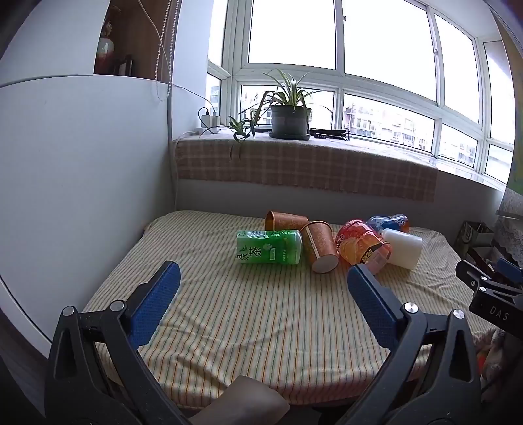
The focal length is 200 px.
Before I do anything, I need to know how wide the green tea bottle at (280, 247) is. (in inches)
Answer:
That'd be about 2.3 inches.
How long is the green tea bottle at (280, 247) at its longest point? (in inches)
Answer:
About 4.4 inches, I think.
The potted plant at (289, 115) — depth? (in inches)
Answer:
It's roughly 24.1 inches from the lens.
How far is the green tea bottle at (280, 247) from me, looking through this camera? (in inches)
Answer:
It's 13.5 inches away.
